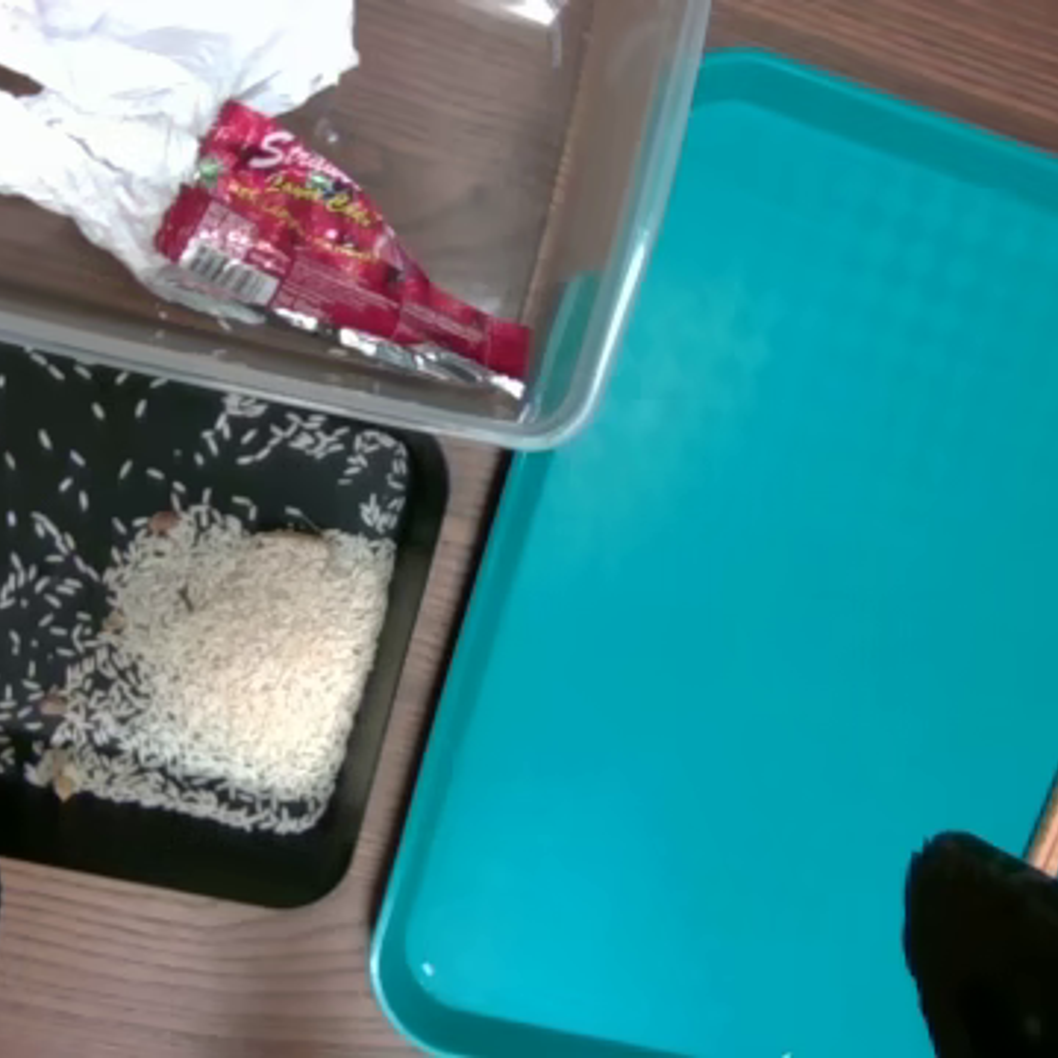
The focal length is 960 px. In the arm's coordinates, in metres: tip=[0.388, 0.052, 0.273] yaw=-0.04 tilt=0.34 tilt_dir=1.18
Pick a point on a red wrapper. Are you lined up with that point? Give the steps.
Red wrapper: at (280, 239)
Going straight down, the gripper lands at: (367, 520)
Gap right in the image ≈ -0.030 m
Gap up in the image ≈ 0.099 m
Image right, in the arm's axes = (cos(yaw), sin(yaw)) = (cos(-0.04), sin(-0.04)) = (0.999, -0.040)
Image up, in the arm's axes = (-sin(yaw), cos(yaw)) = (0.040, 0.999)
Move = gap right × image right + gap up × image up = -0.030 × (0.999, -0.040) + 0.099 × (0.040, 0.999) = (-0.026, 0.100) m
Target = tip + move = (0.388, 0.052) + (-0.026, 0.100) = (0.362, 0.152) m
Length of the move = √((-0.026)² + 0.100²) = 0.103 m
Lined up (within 0.02 m)? 0.103 ≥ 0.02, so no
